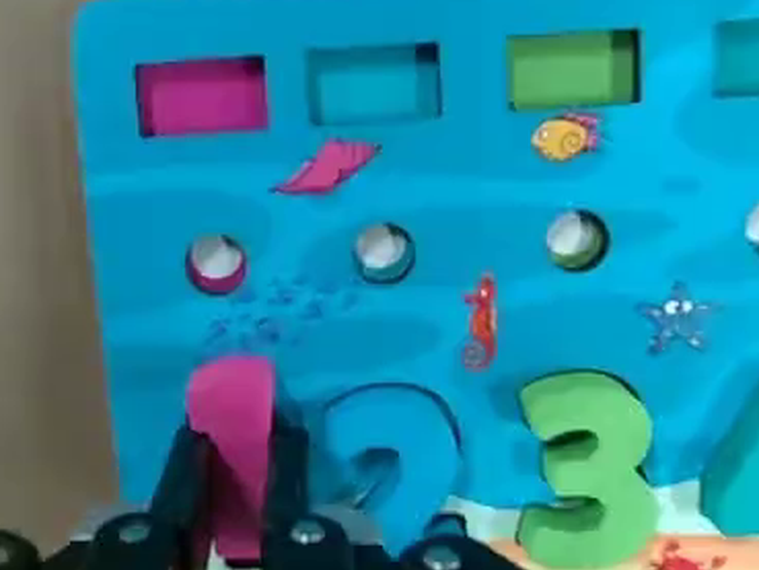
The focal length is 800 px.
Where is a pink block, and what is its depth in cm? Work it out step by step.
Pixel: (231, 389)
Opposite edges: (230, 357), (230, 560)
Size in pixels = 560 - 357 = 203 px
Physical size: about 4.0 cm
Distance = focal length * physical size / size in pixels = 800 * 4.0 / 203 = 15.8 cm
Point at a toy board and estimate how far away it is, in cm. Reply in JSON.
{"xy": [568, 235], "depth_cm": 16.8}
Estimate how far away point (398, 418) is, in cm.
16.7
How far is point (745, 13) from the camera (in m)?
0.16
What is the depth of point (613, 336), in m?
0.17
